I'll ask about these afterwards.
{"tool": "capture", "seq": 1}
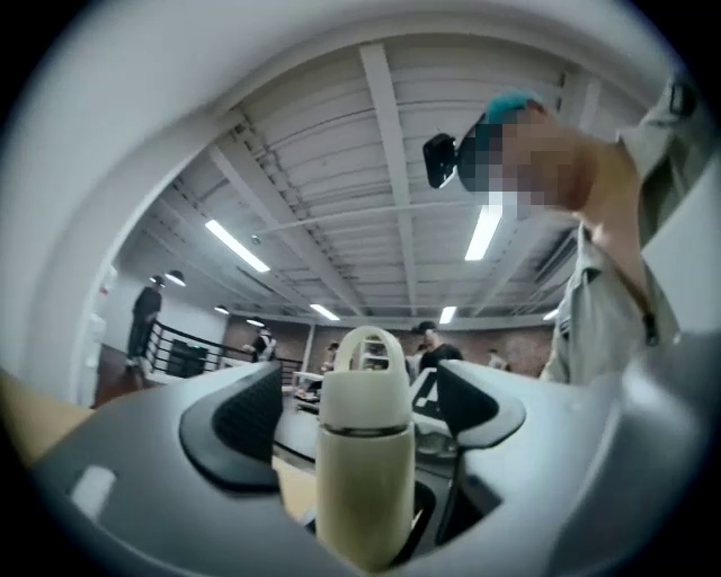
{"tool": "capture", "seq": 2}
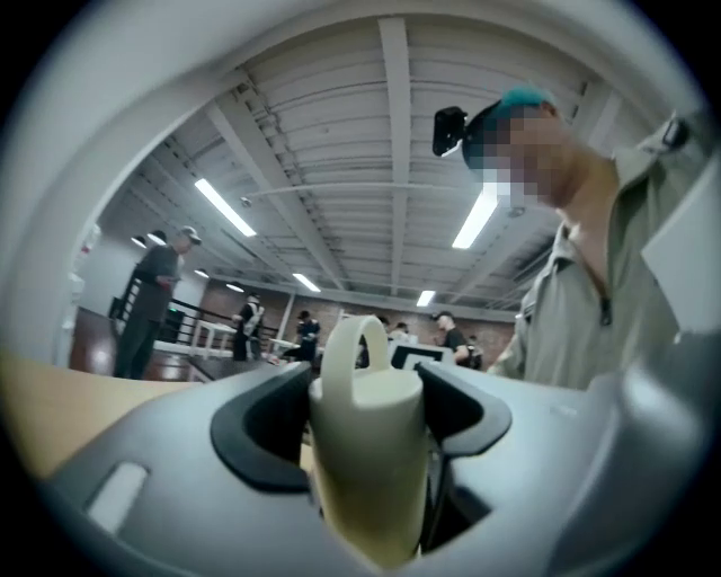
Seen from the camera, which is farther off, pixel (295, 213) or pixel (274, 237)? Pixel (274, 237)
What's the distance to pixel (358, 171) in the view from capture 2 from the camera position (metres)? 1.76 m
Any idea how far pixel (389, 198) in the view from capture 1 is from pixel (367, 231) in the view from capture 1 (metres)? 0.62 m
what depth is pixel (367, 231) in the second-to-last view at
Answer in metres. 2.36 m
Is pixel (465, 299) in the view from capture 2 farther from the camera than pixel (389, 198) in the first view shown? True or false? True
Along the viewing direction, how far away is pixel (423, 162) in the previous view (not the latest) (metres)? 1.40 m
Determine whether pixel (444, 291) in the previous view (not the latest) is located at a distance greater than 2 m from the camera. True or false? True
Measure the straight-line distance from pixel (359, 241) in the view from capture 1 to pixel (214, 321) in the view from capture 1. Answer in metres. 4.71 m
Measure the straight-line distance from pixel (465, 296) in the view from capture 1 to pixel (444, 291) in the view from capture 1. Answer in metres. 0.66 m
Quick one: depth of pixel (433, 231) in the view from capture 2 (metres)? 2.43 m
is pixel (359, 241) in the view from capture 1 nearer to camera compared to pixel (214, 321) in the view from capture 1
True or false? True
